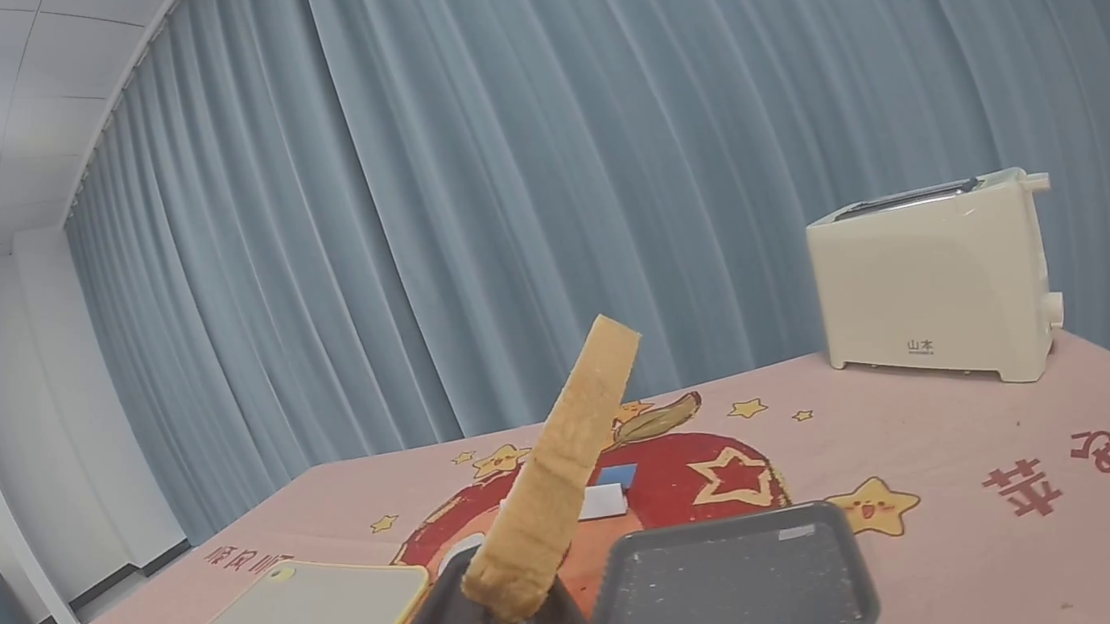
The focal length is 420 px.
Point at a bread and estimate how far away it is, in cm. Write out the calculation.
Pixel: (555, 467)
Edge pixels: (527, 459), (586, 489)
Apparent size = √((586 − 527)² + (489 − 459)²) = 66 px
Physical size ≈ 1.2 cm
Distance from the camera = focal length × physical size / apparent size = 420 × 1.2 / 66 = 7.6 cm
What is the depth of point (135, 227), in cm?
179.1
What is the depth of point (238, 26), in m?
1.215
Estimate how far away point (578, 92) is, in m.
0.901
